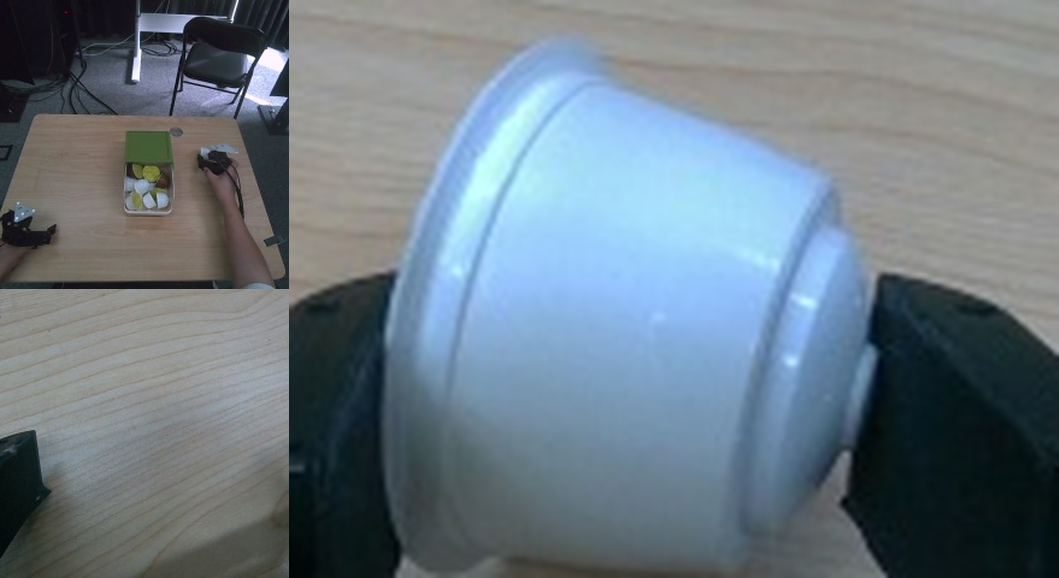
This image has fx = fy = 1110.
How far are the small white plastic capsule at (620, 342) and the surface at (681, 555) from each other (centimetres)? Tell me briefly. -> About 1.8 centimeters, straight-line.
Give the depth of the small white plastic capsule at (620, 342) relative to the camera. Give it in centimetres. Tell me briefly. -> Close to 8.0 centimeters.
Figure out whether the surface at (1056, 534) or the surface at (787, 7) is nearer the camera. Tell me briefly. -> The surface at (1056, 534) is nearer the lens.
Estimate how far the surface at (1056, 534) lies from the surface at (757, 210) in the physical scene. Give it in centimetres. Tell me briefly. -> Just about 3.1 centimeters.
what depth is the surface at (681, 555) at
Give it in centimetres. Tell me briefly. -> About 8.6 centimeters from the camera.
